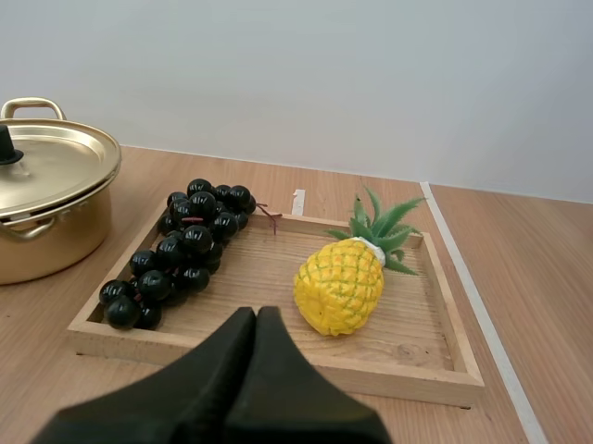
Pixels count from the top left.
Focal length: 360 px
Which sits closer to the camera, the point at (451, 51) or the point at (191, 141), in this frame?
The point at (451, 51).

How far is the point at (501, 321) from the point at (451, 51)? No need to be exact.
29 cm.

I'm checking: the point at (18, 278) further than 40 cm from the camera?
No.

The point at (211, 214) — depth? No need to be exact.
28 cm.

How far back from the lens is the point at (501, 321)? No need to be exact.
30 cm.

